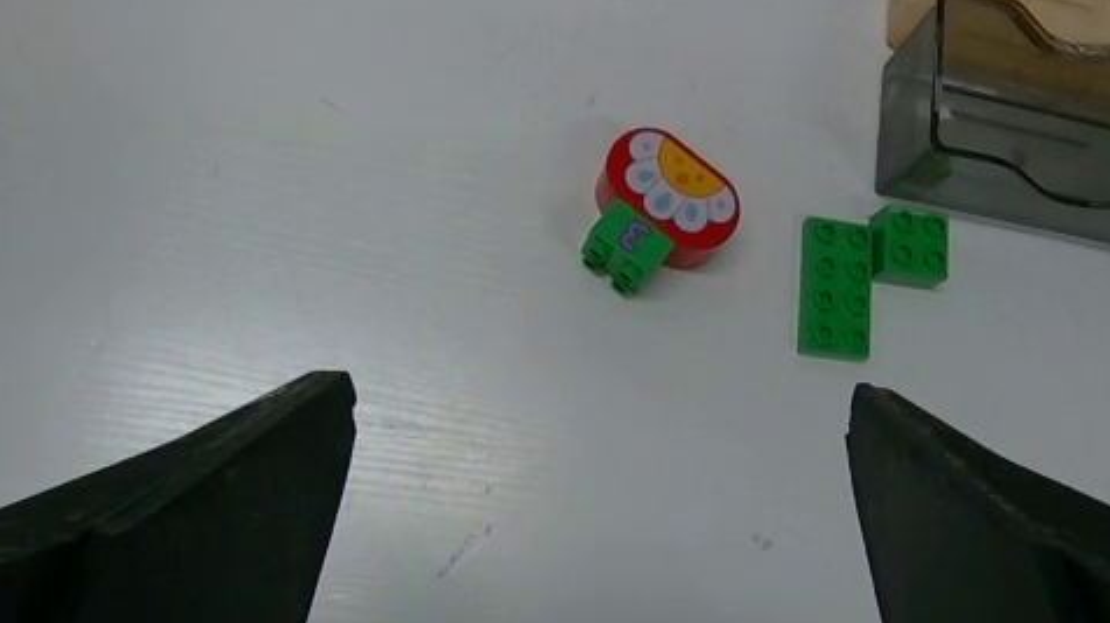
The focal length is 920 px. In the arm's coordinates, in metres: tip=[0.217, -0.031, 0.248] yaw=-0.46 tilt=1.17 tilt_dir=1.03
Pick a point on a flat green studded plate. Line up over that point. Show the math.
Flat green studded plate: at (838, 290)
Going straight down, the gripper lands at: (502, 495)
Offset right in the image ~ 0.146 m
Offset up in the image ~ 0.093 m
Image right, in the arm's axes = (cos(yaw), sin(yaw)) = (cos(-0.46), sin(-0.46)) = (0.896, -0.444)
Image up, in the arm's axes = (-sin(yaw), cos(yaw)) = (0.444, 0.896)
Move = offset right * image right + offset up * image up = 0.146 * (0.896, -0.444) + 0.093 * (0.444, 0.896) = (0.172, 0.019) m
New position = tip + move = (0.217, -0.031) + (0.172, 0.019) = (0.389, -0.012) m
Length of the move = sqrt(0.172**2 + 0.019**2) = 0.173 m
Lined up before the move (within 0.02 m)? 0.173 >= 0.02, so no
